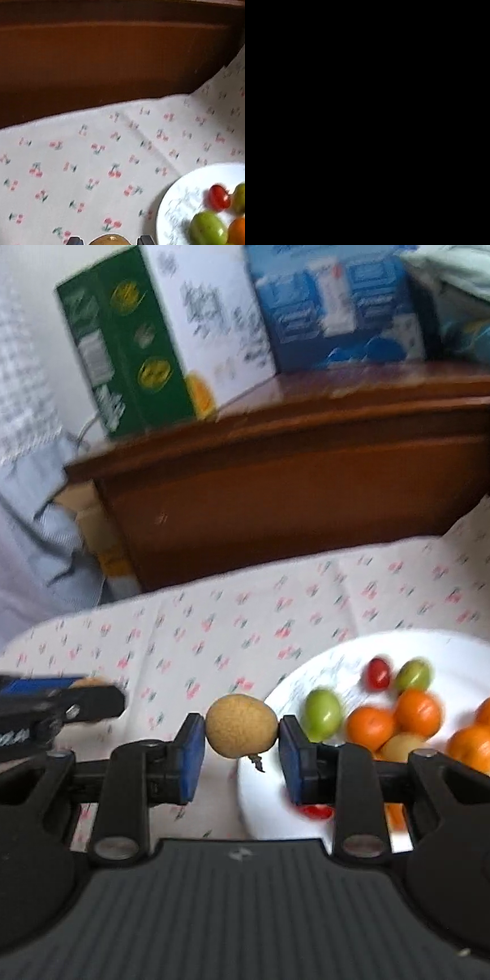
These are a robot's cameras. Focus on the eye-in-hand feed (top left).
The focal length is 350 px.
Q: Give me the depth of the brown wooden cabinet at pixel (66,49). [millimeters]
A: Roughly 390 mm.
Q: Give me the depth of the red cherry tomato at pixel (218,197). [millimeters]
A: Roughly 308 mm.
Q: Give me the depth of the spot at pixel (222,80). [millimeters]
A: Roughly 473 mm.
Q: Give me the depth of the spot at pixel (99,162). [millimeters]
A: Roughly 347 mm.
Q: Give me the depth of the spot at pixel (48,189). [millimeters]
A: Roughly 306 mm.
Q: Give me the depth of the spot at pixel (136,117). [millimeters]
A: Roughly 417 mm.
